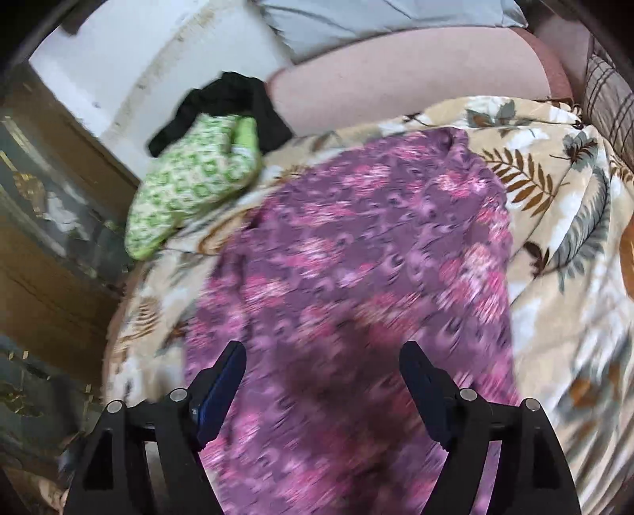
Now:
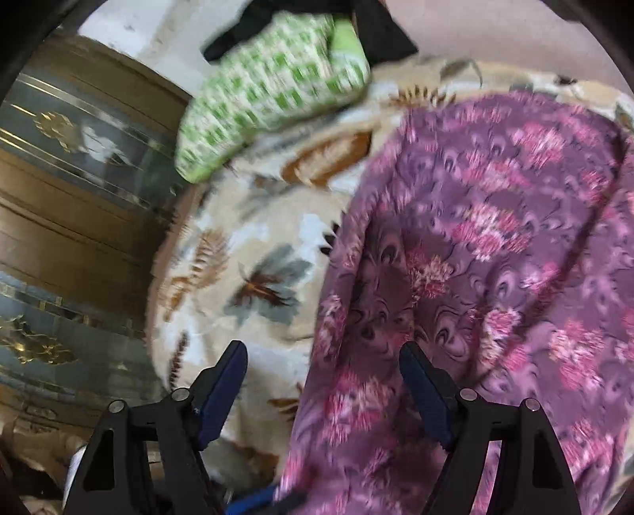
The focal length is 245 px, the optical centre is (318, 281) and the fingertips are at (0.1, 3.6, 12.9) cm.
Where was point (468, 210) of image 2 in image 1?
[300, 244]
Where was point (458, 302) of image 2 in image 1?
[292, 308]
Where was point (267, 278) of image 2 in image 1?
[183, 324]
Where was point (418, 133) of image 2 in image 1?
[278, 202]
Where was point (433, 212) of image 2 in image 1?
[270, 251]
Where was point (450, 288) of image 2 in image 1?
[285, 300]
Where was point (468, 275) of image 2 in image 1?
[301, 290]
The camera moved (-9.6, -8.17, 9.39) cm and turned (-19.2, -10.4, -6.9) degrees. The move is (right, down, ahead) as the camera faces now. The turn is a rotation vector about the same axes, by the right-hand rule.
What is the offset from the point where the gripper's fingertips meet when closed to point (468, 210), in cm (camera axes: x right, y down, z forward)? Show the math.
In image 1: (300, 244)
Lens distortion: too large to triangulate
Depth ~ 19.0 cm
Right of the camera ~ 13.9 cm
Down from the camera ~ -6.6 cm
Offset = (right, down, depth) - fingertips = (13.9, -6.6, 19.0) - (0.1, 3.6, 12.9) = (13.8, -10.2, 6.1) cm
Is that point where the fingertips would close? no
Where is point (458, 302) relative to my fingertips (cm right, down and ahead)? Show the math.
In image 1: (292, 308)
Lens distortion: too large to triangulate
Depth ~ 17.9 cm
Right of the camera ~ 11.5 cm
Down from the camera ~ 1.7 cm
Offset = (right, down, depth) - fingertips = (11.5, 1.7, 17.9) - (0.1, 3.6, 12.9) = (11.4, -1.9, 5.0) cm
Is that point where the fingertips would close? no
